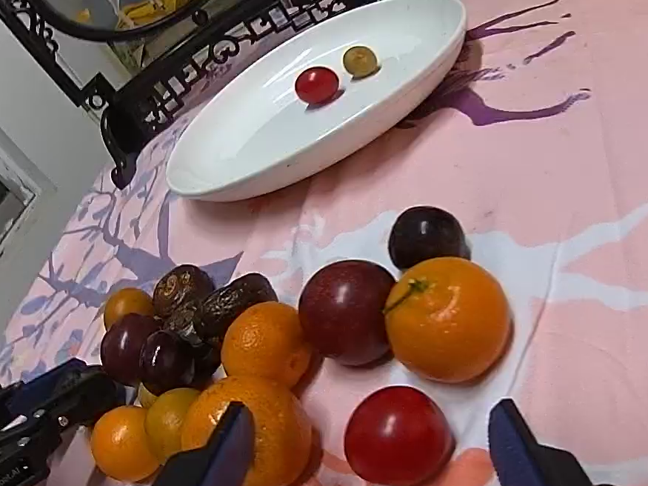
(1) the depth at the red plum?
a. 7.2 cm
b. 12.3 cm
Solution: b. 12.3 cm
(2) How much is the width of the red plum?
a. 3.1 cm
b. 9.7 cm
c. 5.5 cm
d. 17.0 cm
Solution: a. 3.1 cm
